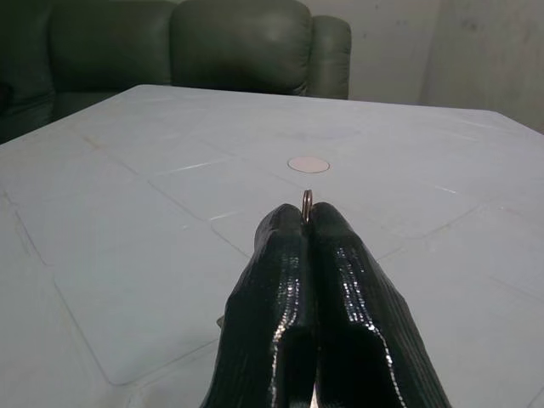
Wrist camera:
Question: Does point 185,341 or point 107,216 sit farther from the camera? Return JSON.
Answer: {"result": "point 107,216"}

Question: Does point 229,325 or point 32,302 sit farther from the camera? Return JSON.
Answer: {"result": "point 32,302"}

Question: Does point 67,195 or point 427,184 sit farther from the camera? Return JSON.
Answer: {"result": "point 427,184"}

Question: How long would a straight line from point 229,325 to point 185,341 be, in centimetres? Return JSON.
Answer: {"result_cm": 14}

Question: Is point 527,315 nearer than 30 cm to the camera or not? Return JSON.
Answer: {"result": true}

